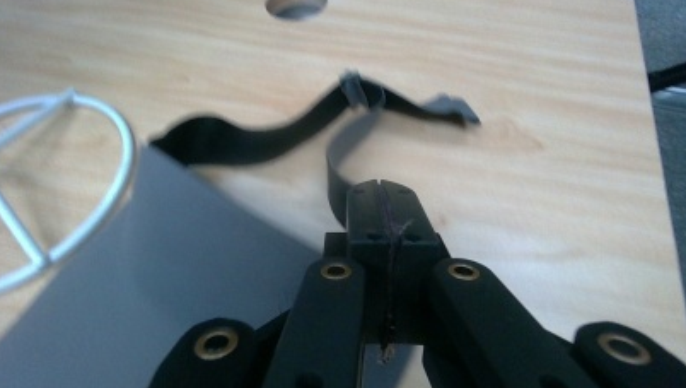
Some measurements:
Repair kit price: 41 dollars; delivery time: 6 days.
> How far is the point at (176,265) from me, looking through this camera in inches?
7.1 inches
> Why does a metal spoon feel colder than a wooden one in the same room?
Metal conducts heat away from your hand faster than wood does.
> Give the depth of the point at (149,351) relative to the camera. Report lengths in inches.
6.4 inches
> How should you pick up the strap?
Pinch it gently and lift slowly.
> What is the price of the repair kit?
41 dollars
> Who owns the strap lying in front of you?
I can't tell who owns the strap from this photo.
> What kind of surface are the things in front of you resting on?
They are resting on a light, wood-grained tabletop.
